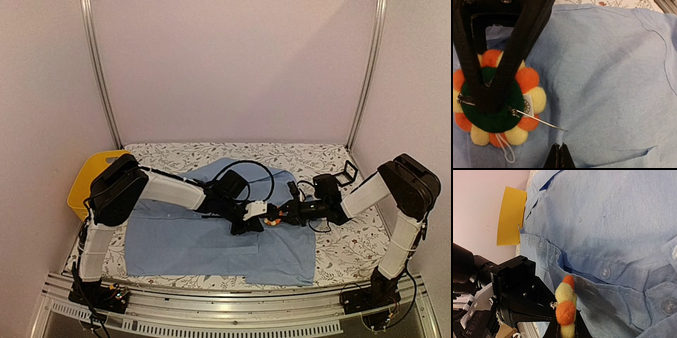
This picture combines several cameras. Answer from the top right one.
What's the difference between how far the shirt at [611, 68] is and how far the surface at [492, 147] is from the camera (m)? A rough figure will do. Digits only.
0.03
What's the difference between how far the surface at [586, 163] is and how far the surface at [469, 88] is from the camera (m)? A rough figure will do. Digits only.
0.03
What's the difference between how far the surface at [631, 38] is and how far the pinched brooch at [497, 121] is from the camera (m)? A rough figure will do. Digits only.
0.06
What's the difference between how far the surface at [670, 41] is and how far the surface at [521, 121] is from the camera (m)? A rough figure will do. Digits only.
0.04
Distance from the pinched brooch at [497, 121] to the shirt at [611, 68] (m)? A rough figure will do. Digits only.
0.10
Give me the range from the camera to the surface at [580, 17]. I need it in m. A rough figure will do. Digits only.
0.15
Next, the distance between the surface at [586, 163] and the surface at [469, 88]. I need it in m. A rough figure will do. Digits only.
0.10
